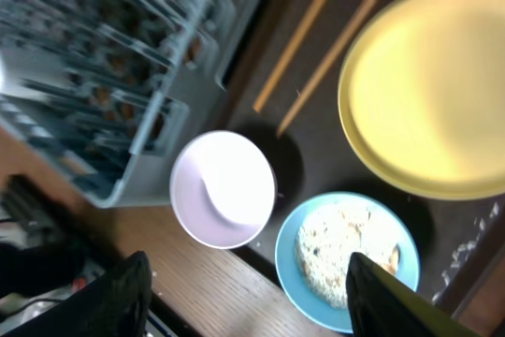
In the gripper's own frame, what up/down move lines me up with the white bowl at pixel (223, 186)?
9.6 cm down
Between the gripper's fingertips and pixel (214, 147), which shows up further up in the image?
pixel (214, 147)
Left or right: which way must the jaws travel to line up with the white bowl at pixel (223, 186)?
left
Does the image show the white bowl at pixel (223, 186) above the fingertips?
yes
